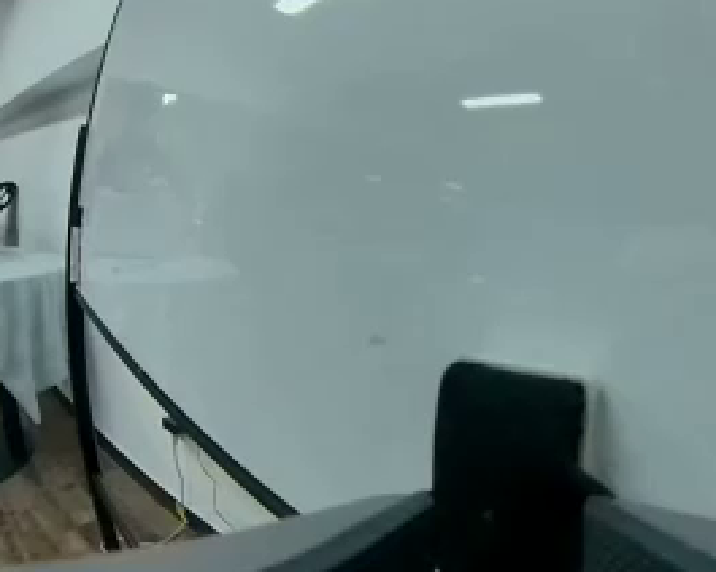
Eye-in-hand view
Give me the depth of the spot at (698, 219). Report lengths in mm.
102mm.

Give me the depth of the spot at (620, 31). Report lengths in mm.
118mm.

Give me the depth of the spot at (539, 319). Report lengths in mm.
146mm.

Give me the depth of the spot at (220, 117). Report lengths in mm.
333mm.

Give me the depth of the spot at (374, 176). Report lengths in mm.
207mm.

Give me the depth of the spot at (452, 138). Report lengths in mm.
174mm.

